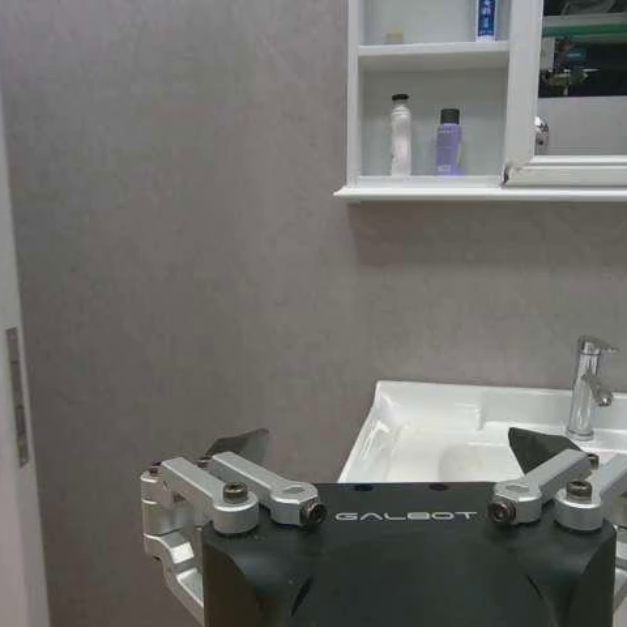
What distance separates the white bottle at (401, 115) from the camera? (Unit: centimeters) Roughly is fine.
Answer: 91
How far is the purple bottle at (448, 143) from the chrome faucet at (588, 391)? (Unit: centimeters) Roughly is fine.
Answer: 51
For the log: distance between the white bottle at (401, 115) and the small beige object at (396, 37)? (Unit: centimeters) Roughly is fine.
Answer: 15
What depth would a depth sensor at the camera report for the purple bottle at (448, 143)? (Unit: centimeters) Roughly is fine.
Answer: 91
